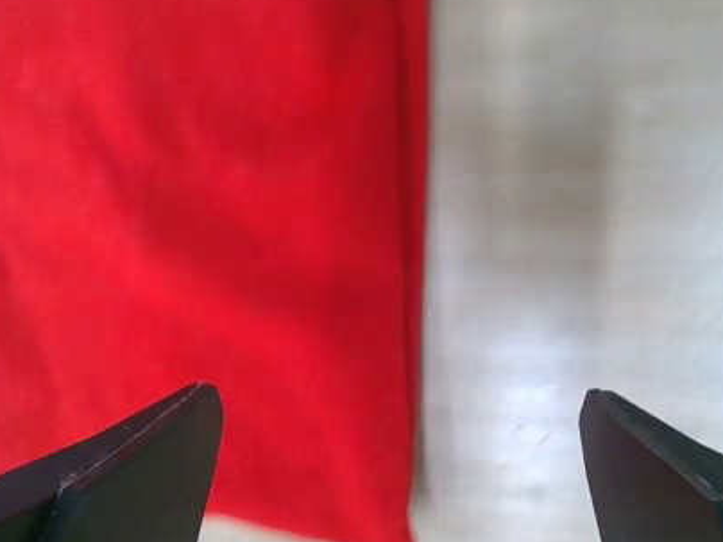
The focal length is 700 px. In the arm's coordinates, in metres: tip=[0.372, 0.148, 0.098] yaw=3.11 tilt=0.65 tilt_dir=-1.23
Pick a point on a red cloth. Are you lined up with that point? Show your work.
Red cloth: pixel (129, 110)
Going straight down, the gripper lands at: (467, 306)
Offset right in the image ≈ -0.108 m
Offset up in the image ≈ 0.061 m
Image right, in the arm's axes = (cos(yaw), sin(yaw)) = (cos(3.11), sin(3.11)) = (-1.000, 0.032)
Image up, in the arm's axes = (-sin(yaw), cos(yaw)) = (-0.032, -1.000)
Move = offset right × image right + offset up × image up = -0.108 × (-1.000, 0.032) + 0.061 × (-0.032, -1.000) = (0.106, -0.064) m
Target = tip + move = (0.372, 0.148) + (0.106, -0.064) = (0.478, 0.084) m
Distance to move = √(0.106² + (-0.064)²) = 0.124 m
Lined up (within 0.02 m)? 0.124 ≥ 0.02, so no
